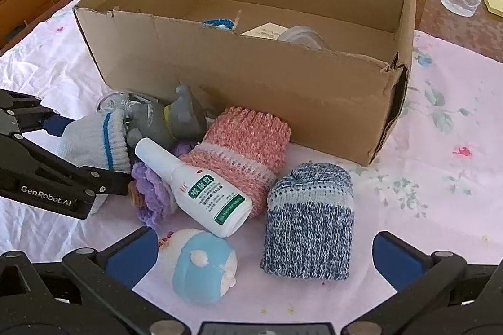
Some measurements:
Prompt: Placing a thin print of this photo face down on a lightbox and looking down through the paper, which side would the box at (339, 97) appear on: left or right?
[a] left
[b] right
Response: [a]

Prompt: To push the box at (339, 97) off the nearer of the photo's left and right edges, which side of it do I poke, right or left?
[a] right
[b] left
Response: [b]

